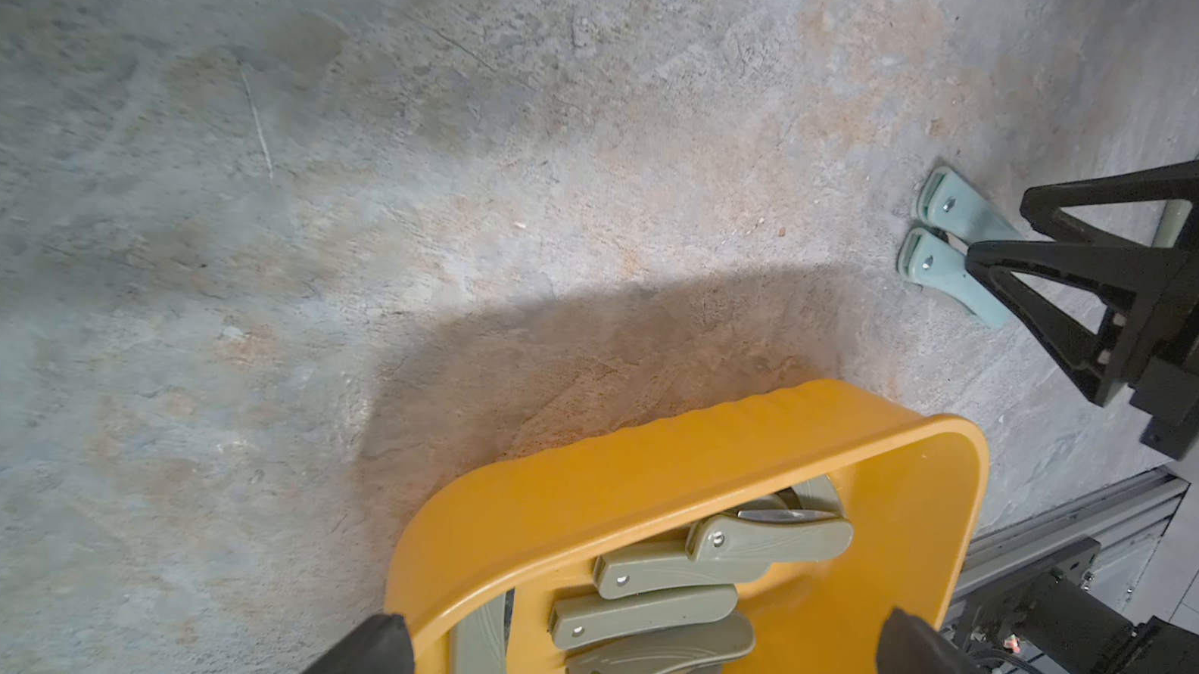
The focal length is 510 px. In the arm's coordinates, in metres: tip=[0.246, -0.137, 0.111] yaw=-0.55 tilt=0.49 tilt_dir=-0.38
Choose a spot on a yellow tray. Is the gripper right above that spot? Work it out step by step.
Yellow tray: pixel (518, 526)
Going straight down, the gripper lands at: (514, 397)
Error right in the image: about -0.012 m
Error up in the image: about -0.012 m
Image right, in the arm's axes = (cos(yaw), sin(yaw)) = (cos(-0.55), sin(-0.55)) = (0.853, -0.523)
Image up, in the arm's axes = (-sin(yaw), cos(yaw)) = (0.523, 0.853)
Move = error right * image right + error up * image up = -0.012 * (0.853, -0.523) + (-0.012) * (0.523, 0.853) = (-0.017, -0.004) m
Target = tip + move = (0.246, -0.137) + (-0.017, -0.004) = (0.229, -0.141) m
Length of the move = sqrt((-0.017)^2 + (-0.004)^2) = 0.017 m
Lined up (within 0.02 m)? 0.017 < 0.02, so yes
